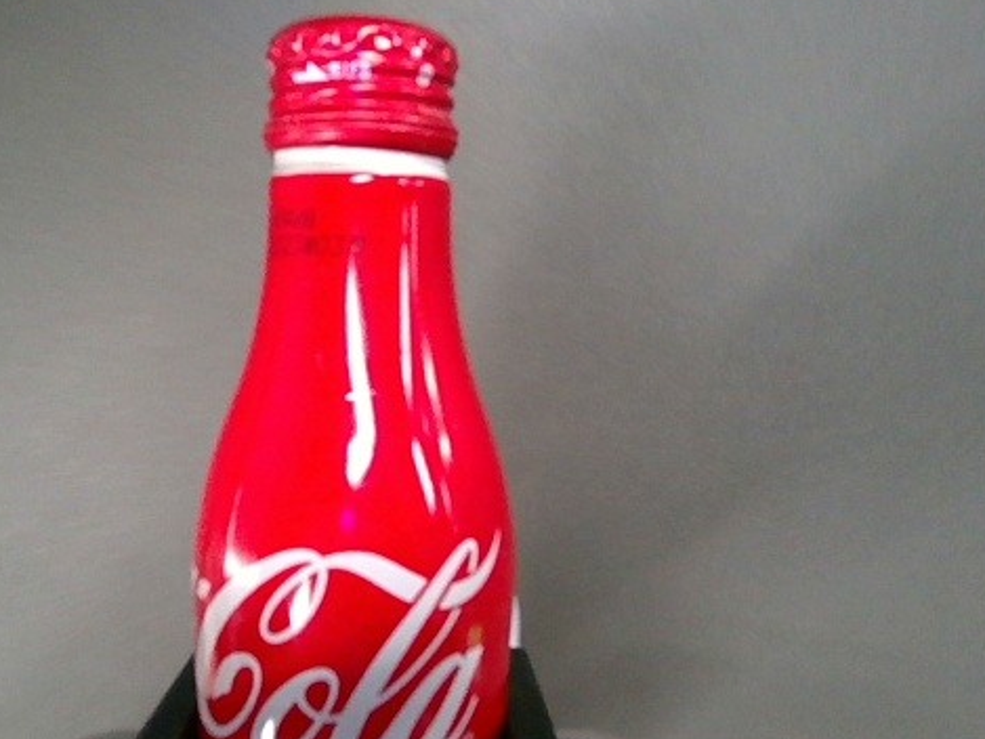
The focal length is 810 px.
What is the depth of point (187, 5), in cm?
20.5
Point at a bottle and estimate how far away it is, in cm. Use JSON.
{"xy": [355, 525], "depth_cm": 10.7}
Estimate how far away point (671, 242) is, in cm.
20.9
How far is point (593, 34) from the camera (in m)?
0.203
